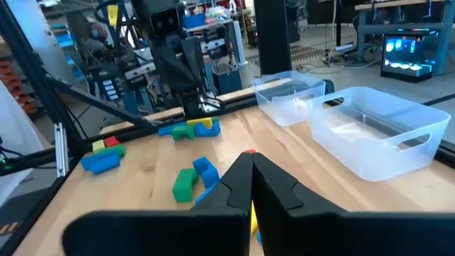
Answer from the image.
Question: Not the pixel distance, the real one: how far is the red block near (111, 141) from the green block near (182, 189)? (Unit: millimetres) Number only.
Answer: 372

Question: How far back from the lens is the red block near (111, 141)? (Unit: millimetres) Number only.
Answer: 660

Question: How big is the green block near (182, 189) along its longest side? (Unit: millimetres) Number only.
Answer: 64

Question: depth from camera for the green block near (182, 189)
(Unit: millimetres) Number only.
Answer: 399

